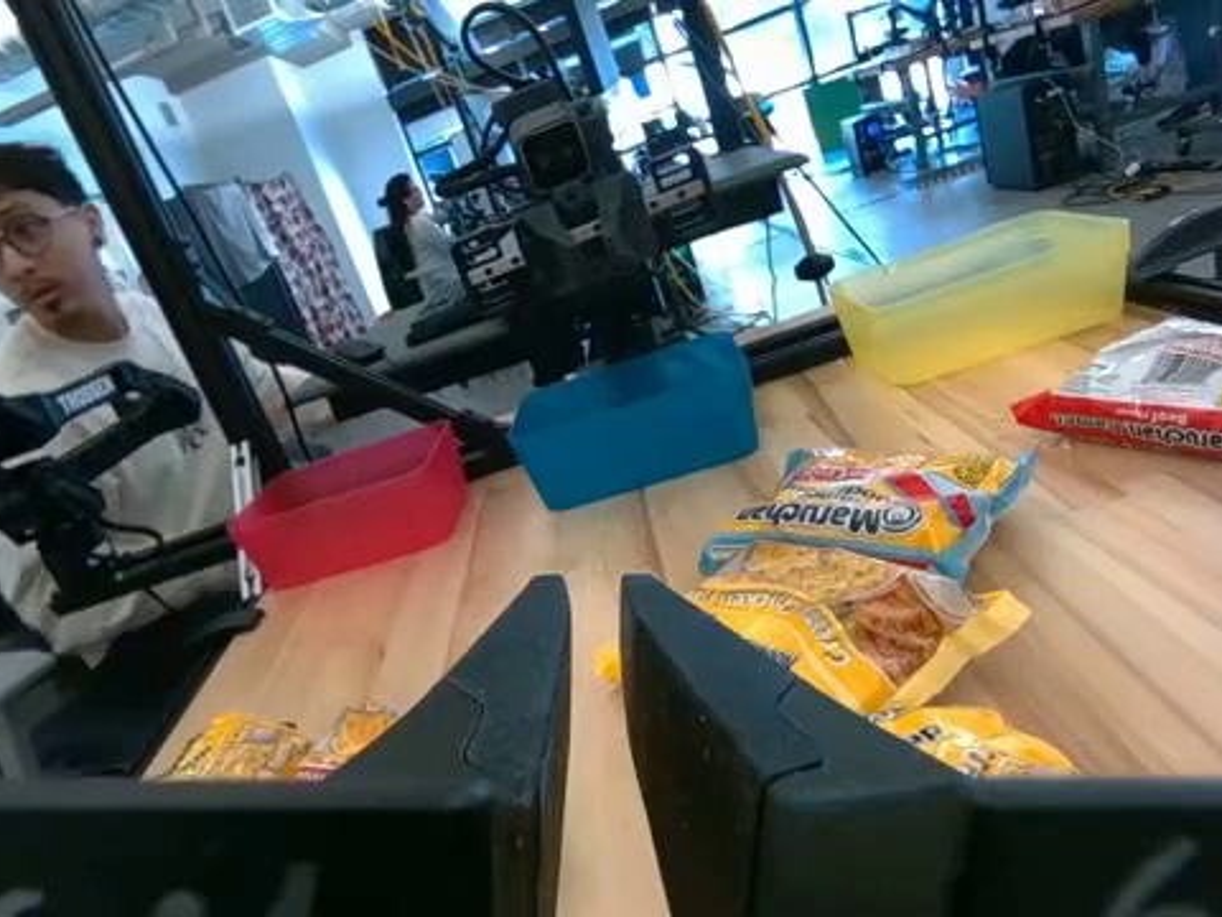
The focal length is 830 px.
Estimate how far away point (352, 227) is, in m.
4.42
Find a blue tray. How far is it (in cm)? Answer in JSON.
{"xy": [617, 431], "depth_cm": 60.3}
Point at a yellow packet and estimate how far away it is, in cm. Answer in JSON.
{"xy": [871, 625], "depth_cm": 32.0}
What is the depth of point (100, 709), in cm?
61.3
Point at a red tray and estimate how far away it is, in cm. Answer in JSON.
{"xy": [367, 505], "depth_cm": 65.0}
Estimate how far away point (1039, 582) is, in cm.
37.0
